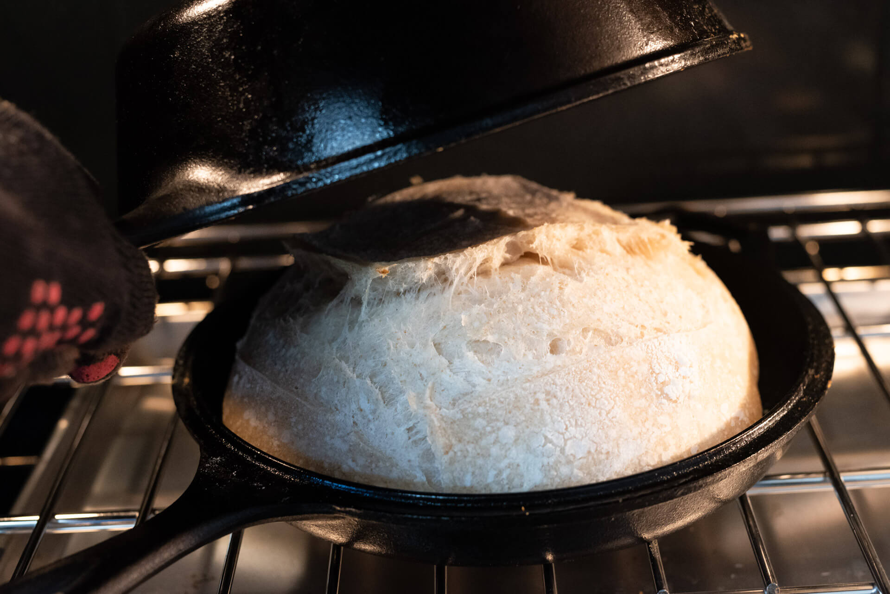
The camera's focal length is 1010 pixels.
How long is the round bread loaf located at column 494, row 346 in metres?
Looks like 0.211 meters.
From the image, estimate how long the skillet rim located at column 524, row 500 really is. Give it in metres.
It's about 0.228 meters long.
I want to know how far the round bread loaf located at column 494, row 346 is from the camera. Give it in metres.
0.409 meters from the camera.
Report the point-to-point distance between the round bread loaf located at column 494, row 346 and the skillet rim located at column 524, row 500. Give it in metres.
Straight line: 0.072 meters.
